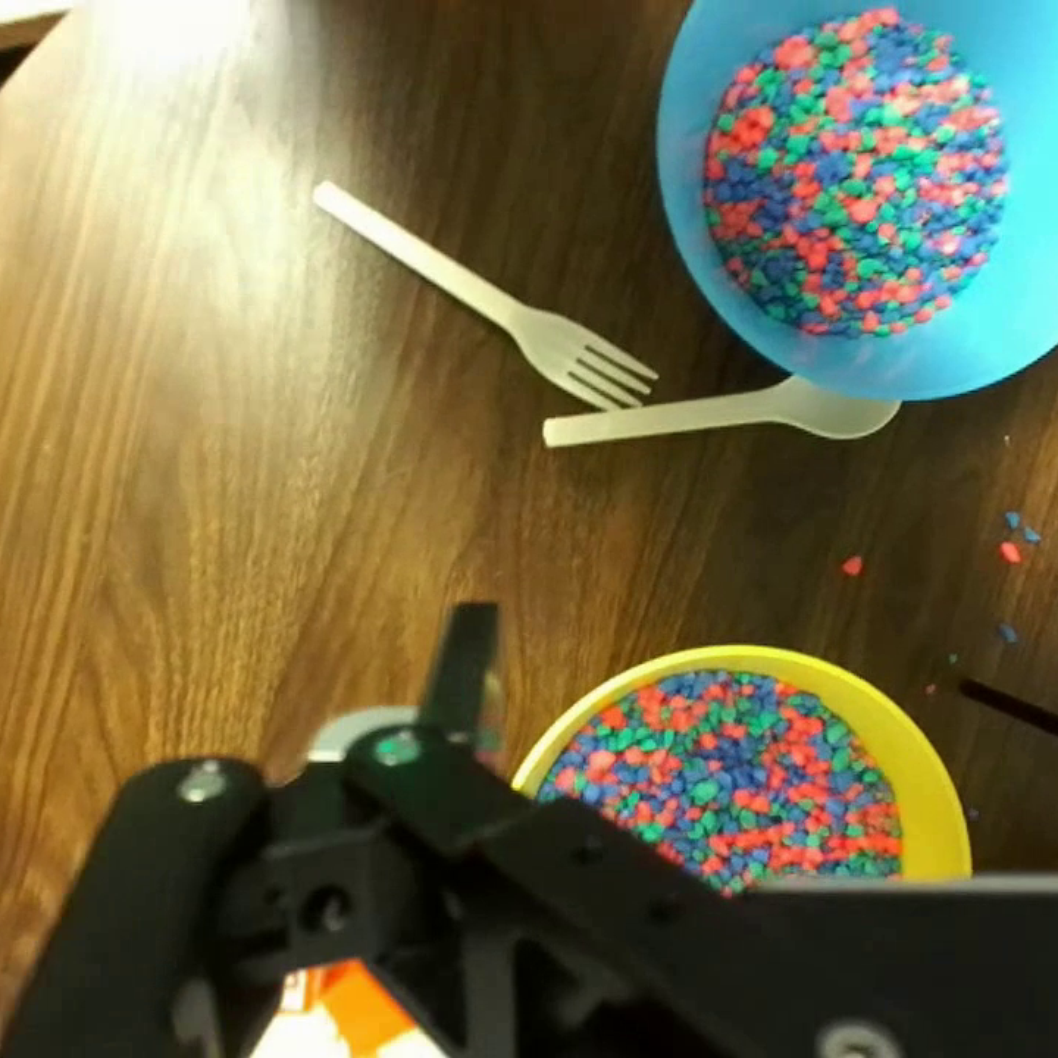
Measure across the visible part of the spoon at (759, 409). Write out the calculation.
Physical size ~ 13.3 cm
Edges: (574, 415), (899, 405)
Apparent size = sqrt((899 - 574)**2 + (415 - 405)**2) = 325 px
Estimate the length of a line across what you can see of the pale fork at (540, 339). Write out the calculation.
Physical size ~ 12.7 cm
Edges: (360, 236), (640, 396)
Apparent size = sqrt((640 - 360)**2 + (396 - 236)**2) = 322 px
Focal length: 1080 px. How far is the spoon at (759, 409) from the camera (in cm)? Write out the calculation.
Depth = focal length * physical size / apparent size = 1080 * 13.3 / 325 = 44.2 cm
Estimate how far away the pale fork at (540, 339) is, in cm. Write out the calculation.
Depth = focal length * physical size / apparent size = 1080 * 12.7 / 322 = 42.6 cm
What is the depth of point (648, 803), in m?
0.415
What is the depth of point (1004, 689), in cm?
46.1
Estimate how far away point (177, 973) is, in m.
0.083
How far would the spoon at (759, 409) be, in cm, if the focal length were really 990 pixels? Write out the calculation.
Depth = focal length * physical size / apparent size = 990 * 13.3 / 325 = 40.5 cm
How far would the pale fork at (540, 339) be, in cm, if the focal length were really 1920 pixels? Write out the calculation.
Depth = focal length * physical size / apparent size = 1920 * 12.7 / 322 = 75.7 cm
